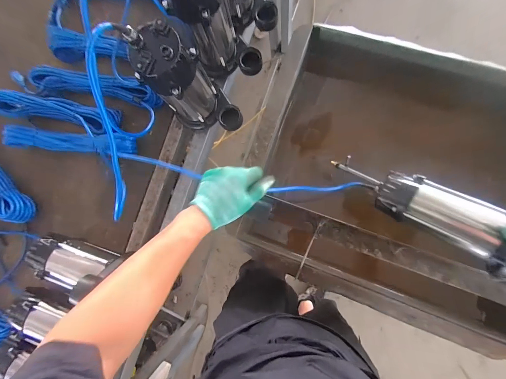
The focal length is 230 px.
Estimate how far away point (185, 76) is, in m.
0.40
